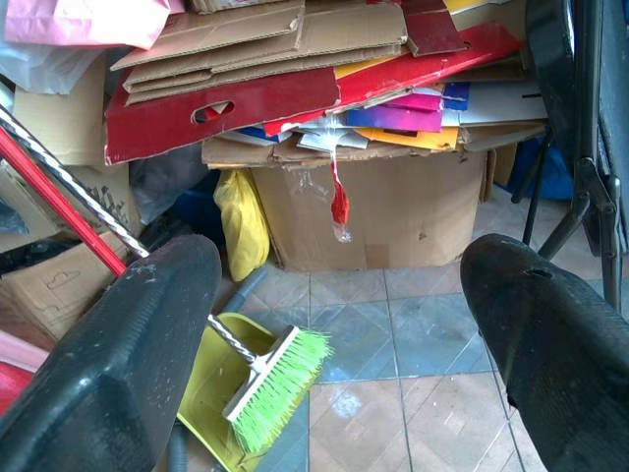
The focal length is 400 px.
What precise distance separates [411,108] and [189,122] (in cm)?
26.1

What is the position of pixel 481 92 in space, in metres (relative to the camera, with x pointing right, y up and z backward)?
(0.193, 0.167, -0.471)

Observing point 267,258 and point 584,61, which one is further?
point 267,258

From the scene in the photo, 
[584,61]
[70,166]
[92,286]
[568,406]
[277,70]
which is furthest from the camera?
[92,286]

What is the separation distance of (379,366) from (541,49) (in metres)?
0.64

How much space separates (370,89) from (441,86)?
94 mm

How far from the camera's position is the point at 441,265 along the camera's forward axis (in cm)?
93.7

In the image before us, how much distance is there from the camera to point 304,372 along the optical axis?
0.80 meters

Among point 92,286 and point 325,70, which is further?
point 92,286

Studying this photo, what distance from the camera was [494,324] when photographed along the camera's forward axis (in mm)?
85

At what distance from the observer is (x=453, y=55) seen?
1.460 ft

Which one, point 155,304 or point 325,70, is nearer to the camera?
point 155,304

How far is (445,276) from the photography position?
92.3 cm

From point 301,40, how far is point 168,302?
1.475ft

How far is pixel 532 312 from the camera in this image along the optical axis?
7.1 cm

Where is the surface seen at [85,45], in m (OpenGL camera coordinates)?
(-0.277, 0.225, -0.473)

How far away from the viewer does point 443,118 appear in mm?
469

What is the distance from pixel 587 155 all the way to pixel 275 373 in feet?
2.04

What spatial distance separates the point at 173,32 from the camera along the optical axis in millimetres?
529

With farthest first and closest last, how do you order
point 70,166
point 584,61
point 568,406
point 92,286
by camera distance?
point 92,286, point 70,166, point 584,61, point 568,406

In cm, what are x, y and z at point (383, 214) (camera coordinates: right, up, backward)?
(13.5, 4.0, -81.8)

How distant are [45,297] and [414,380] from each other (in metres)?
0.72

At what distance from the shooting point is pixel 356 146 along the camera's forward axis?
0.50m
